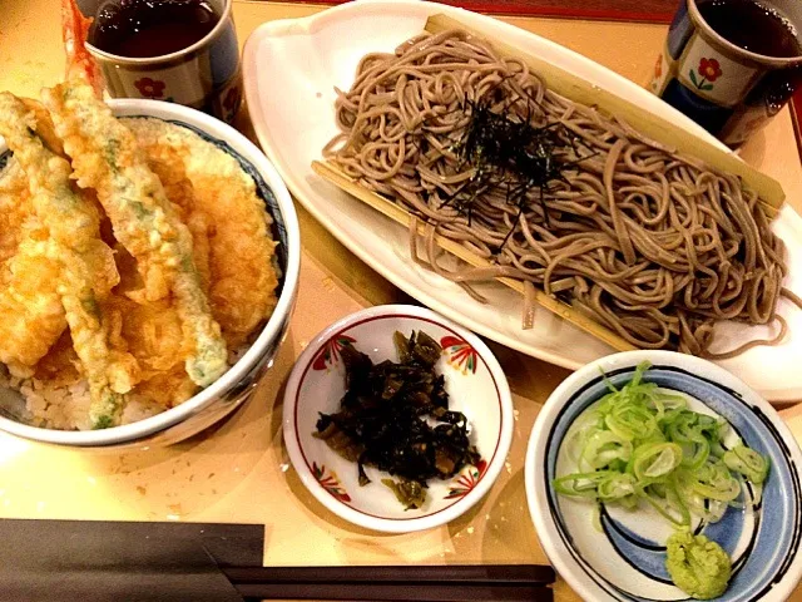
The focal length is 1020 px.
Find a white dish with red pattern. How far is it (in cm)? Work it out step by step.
Location: (464, 395)
Edges: (286, 433), (511, 403)
Span in the image = √((511 - 286)² + (433 - 403)²) = 227 px
Actual span ≈ 9.3 cm
Distance from the camera = focal length · actual span / span in the image = 1020 · 9.3 / 227 = 41.8 cm
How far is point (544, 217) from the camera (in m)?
0.474
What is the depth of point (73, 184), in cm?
35.2
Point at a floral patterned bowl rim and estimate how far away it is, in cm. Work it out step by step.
Location: (331, 483)
Edges: (286, 390), (506, 453)
Span in the image = √((506 - 286)² + (453 - 390)²) = 229 px
Actual span ≈ 9.1 cm
Distance from the camera = focal length · actual span / span in the image = 1020 · 9.1 / 229 = 40.5 cm
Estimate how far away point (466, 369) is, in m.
0.433
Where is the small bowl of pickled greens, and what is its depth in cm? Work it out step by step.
Location: (396, 418)
Edges: (288, 383), (506, 453)
Span in the image = √((506 - 288)² + (453 - 383)²) = 229 px
Actual span ≈ 9.4 cm
Distance from the camera = focal length · actual span / span in the image = 1020 · 9.4 / 229 = 41.9 cm
